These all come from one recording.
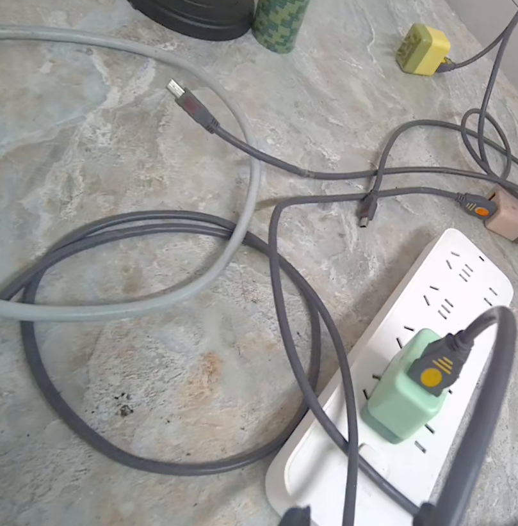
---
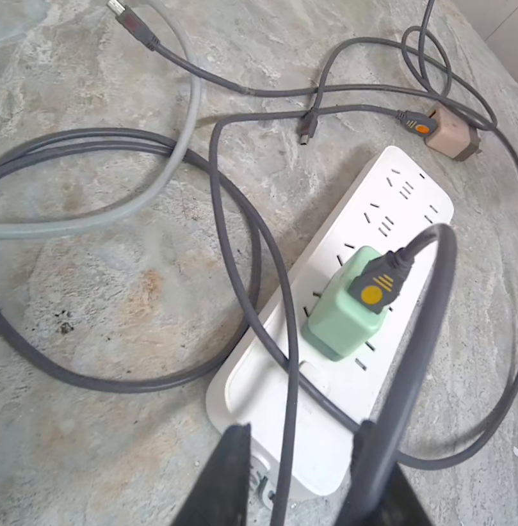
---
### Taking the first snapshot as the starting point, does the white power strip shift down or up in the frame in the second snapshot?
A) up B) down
A)

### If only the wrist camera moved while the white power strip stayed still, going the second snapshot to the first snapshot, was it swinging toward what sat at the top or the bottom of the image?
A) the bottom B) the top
B)

